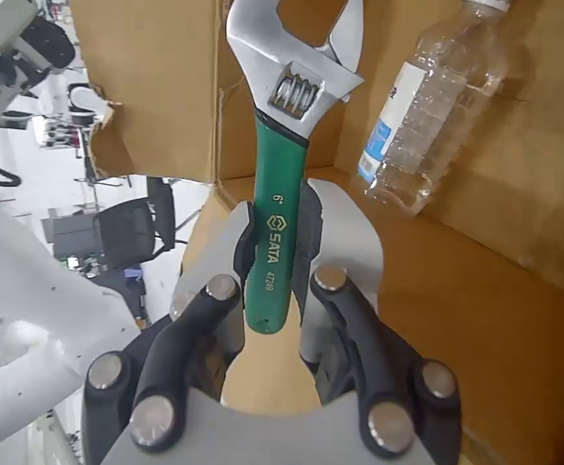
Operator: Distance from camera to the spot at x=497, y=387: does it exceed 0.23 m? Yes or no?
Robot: no
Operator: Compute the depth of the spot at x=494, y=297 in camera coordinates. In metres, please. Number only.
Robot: 0.199
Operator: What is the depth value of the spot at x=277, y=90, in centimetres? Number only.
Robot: 10.0
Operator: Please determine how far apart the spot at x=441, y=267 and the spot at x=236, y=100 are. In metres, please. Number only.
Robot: 0.212
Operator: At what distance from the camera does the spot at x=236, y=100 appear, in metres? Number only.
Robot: 0.266
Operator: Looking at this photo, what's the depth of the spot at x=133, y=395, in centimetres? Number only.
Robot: 7.0
